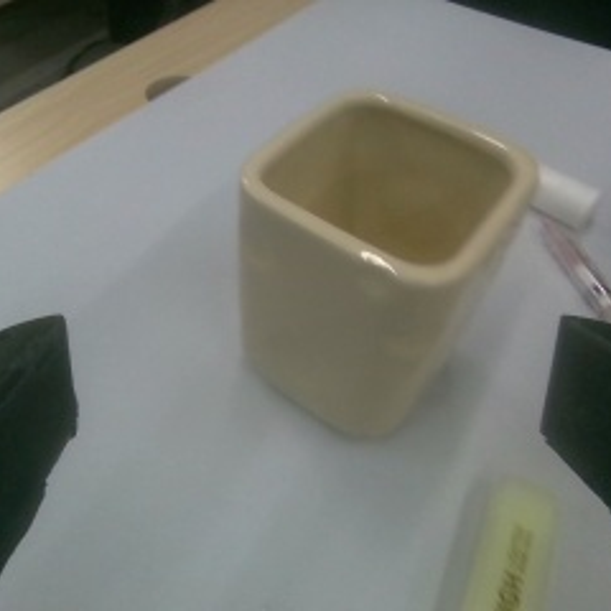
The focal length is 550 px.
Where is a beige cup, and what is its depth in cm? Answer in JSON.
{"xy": [385, 192], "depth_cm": 23.1}
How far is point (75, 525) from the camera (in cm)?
21.0
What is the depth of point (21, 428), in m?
0.075
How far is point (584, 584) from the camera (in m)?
0.200
